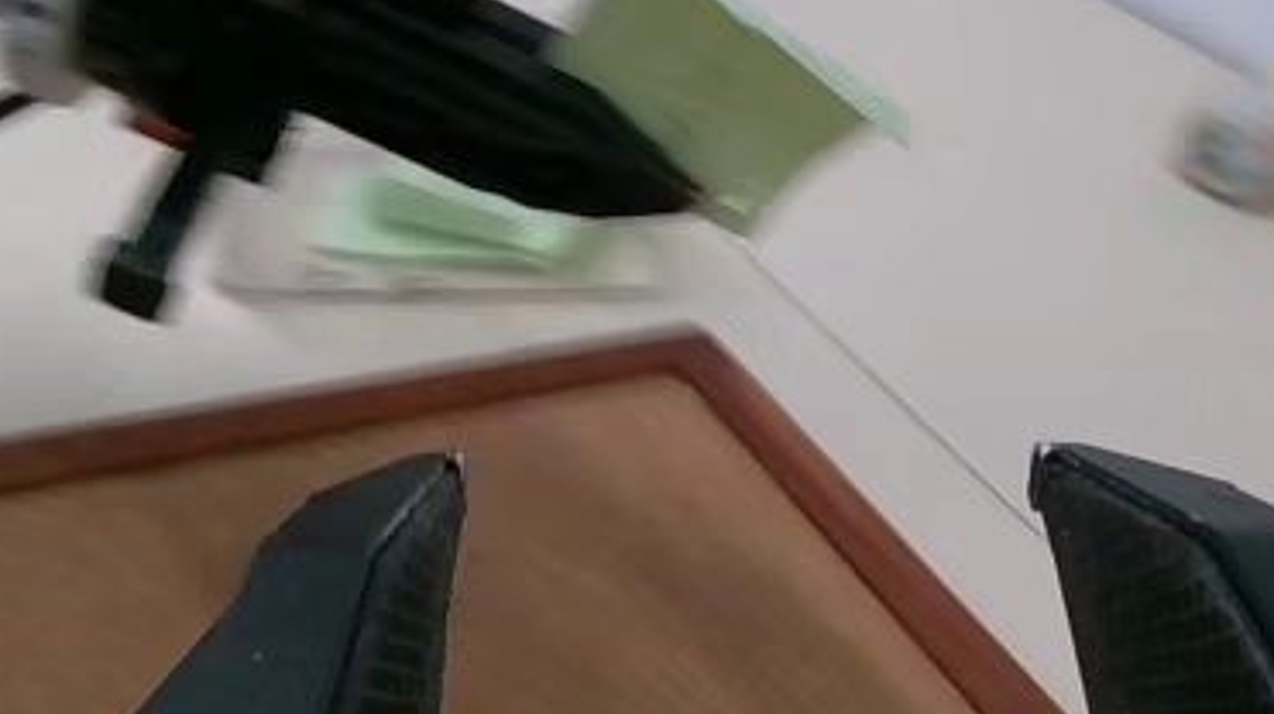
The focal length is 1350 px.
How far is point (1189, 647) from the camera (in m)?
0.08
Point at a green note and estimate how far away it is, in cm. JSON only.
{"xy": [729, 94], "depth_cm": 22.4}
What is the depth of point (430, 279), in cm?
39.6
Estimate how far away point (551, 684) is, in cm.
27.3
